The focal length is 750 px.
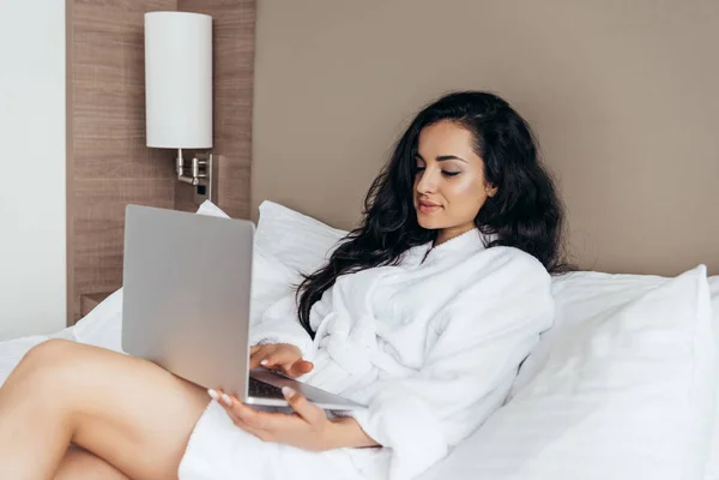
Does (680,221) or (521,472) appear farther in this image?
(680,221)

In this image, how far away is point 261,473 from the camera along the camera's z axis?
3.81ft

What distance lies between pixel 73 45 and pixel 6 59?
266 millimetres

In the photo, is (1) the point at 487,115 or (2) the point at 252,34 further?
(2) the point at 252,34

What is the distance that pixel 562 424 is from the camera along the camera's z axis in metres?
1.04

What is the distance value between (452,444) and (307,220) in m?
1.05

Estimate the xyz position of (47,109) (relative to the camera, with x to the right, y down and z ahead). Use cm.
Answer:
(-116, -48, 278)

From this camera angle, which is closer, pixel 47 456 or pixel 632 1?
pixel 47 456

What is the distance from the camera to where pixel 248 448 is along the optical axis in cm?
117

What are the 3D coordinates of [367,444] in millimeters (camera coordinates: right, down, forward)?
(13, 328, 1199)

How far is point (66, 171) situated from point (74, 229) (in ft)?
0.75

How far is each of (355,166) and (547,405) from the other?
115cm

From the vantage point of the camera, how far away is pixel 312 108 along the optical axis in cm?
226

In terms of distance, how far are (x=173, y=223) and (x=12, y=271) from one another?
2.00m

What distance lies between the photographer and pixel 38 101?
109 inches

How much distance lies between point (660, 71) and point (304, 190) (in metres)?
1.16

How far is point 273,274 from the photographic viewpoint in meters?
1.89

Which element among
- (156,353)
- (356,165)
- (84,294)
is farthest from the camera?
(84,294)

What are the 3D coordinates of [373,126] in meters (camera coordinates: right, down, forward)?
(0.04, -0.31, 2.04)

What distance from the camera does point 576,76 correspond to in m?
1.55

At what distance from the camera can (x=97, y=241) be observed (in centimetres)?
281

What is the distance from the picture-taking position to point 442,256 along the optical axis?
152cm

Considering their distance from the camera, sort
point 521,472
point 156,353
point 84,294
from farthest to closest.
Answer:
1. point 84,294
2. point 156,353
3. point 521,472
